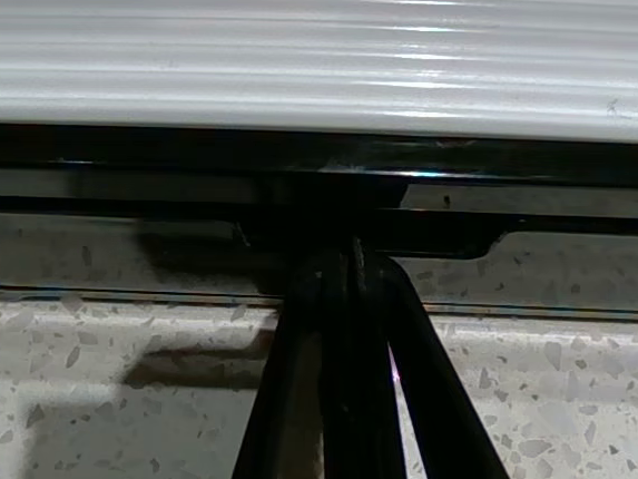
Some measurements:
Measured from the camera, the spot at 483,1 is 0.127 m away.
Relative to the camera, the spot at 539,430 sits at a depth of 0.163 m.
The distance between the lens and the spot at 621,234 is 0.128 m.
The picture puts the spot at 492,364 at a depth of 0.169 m.
